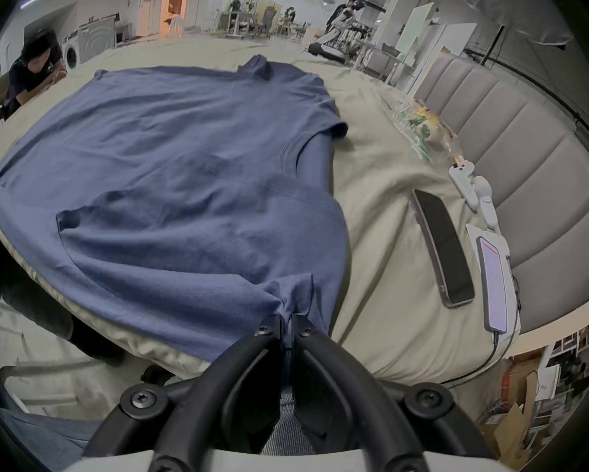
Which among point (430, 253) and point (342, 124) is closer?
point (430, 253)

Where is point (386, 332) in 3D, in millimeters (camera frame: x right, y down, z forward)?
(77, 80, 143)

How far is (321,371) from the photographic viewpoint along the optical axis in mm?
63

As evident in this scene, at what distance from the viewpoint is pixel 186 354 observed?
0.334ft

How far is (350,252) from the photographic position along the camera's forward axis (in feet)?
0.559

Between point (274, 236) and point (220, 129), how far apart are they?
0.160 m

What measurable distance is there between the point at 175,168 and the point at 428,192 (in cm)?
32.6

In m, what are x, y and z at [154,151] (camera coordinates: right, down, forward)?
(-0.149, -0.090, 0.167)

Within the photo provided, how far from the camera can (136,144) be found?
0.534 ft

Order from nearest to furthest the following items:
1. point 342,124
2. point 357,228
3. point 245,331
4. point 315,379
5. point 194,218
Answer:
point 315,379 → point 245,331 → point 194,218 → point 357,228 → point 342,124

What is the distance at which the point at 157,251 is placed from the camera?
0.119m

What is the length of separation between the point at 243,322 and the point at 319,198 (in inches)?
4.81

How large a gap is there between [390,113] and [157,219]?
52.7cm

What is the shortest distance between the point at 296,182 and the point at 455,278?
0.221m

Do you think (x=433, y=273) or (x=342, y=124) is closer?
(x=433, y=273)

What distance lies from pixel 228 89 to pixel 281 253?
31.4 cm

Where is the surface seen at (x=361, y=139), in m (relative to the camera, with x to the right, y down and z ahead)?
(0.109, -0.155, 0.287)

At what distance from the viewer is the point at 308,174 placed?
197mm

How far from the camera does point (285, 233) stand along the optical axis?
0.499 ft

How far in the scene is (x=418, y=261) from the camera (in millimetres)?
190

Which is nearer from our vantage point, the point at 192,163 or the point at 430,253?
the point at 192,163

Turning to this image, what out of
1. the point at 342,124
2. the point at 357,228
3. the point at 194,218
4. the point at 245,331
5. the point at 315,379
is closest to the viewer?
the point at 315,379

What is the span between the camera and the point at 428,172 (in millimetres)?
307
